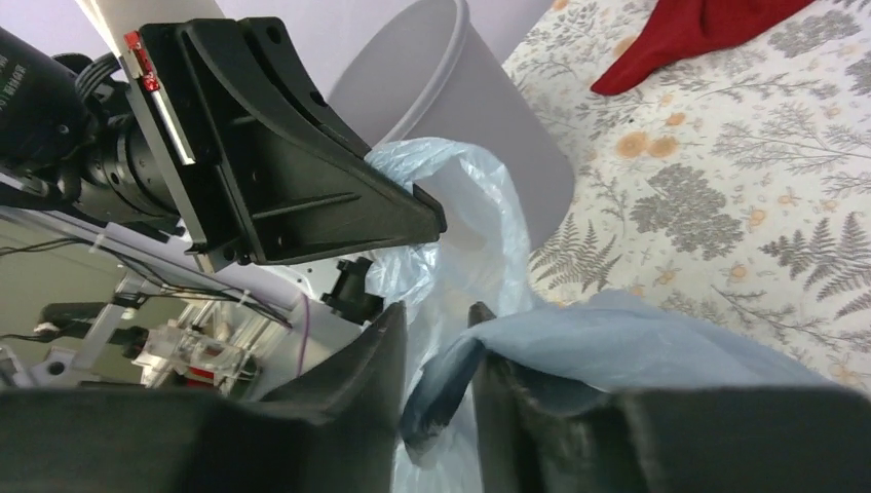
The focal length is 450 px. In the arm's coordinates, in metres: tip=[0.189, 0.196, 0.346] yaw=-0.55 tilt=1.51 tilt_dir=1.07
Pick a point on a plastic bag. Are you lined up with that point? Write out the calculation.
Plastic bag: pixel (440, 276)
Going straight down, the gripper lands at: (726, 455)
Gap right in the image ≈ -0.019 m
Gap up in the image ≈ 0.028 m
Image right, in the arm's axes = (cos(yaw), sin(yaw)) = (cos(-0.55), sin(-0.55)) = (0.853, -0.523)
Image up, in the arm's axes = (-sin(yaw), cos(yaw)) = (0.523, 0.853)
Move = gap right × image right + gap up × image up = -0.019 × (0.853, -0.523) + 0.028 × (0.523, 0.853) = (-0.002, 0.034) m
Target = tip + move = (0.189, 0.196) + (-0.002, 0.034) = (0.187, 0.230) m
Length of the move = √((-0.002)² + 0.034²) = 0.034 m
Lined up (within 0.02 m)? 0.034 ≥ 0.02, so no
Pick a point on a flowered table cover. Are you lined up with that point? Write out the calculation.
Flowered table cover: pixel (718, 223)
Going straight down, the gripper lands at: (726, 455)
Gap right in the image ≈ 0.063 m
Gap up in the image ≈ 0.204 m
Image right, in the arm's axes = (cos(yaw), sin(yaw)) = (cos(-0.55), sin(-0.55)) = (0.853, -0.523)
Image up, in the arm's axes = (-sin(yaw), cos(yaw)) = (0.523, 0.853)
Move = gap right × image right + gap up × image up = 0.063 × (0.853, -0.523) + 0.204 × (0.523, 0.853) = (0.160, 0.141) m
Target = tip + move = (0.189, 0.196) + (0.160, 0.141) = (0.349, 0.337) m
Length of the move = √(0.160² + 0.141²) = 0.213 m
Lined up (within 0.02 m)? 0.213 ≥ 0.02, so no
